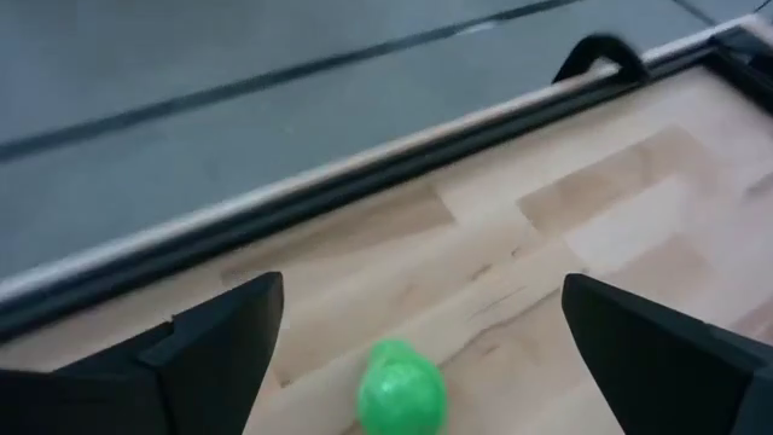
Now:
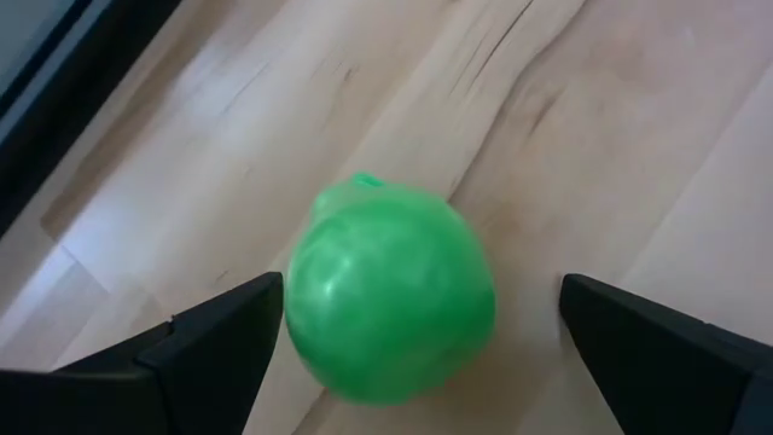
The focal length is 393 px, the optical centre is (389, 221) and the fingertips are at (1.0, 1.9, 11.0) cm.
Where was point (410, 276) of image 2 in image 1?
[419, 397]
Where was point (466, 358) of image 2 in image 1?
out of view
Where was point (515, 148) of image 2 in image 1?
[473, 360]
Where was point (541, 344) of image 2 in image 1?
out of view
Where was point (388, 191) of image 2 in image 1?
[416, 354]
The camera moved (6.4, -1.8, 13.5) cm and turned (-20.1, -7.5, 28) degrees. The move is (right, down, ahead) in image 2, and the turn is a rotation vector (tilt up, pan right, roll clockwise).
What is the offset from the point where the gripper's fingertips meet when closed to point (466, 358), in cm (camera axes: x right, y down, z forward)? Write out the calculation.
Same point in image 1: out of view, so can't triangulate
Depth ~ 9.2 cm
Right of the camera = (x - centre x) * depth / focal length = (466 - 389) * 9.2 / 393 = 1.8 cm
Down from the camera = (y - centre y) * depth / focal length = (358 - 221) * 9.2 / 393 = 3.2 cm
Offset = (right, down, depth) - fingertips = (1.8, 3.2, 9.2) - (1.0, 1.9, 11.0) = (0.8, 1.3, -1.8) cm
Between the fingers? yes
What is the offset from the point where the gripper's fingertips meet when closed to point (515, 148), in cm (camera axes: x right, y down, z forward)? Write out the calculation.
Same point in image 1: (473, 360)
Lens distortion: small, but the parallax is too slight for a reliable depth
Depth ~ 12.4 cm
Right of the camera = (x - centre x) * depth / focal length = (515 - 389) * 12.4 / 393 = 4.0 cm
Down from the camera = (y - centre y) * depth / focal length = (148 - 221) * 12.4 / 393 = -2.3 cm
Offset = (right, down, depth) - fingertips = (4.0, -2.3, 12.4) - (1.0, 1.9, 11.0) = (3.0, -4.2, 1.4) cm
Between the fingers? no
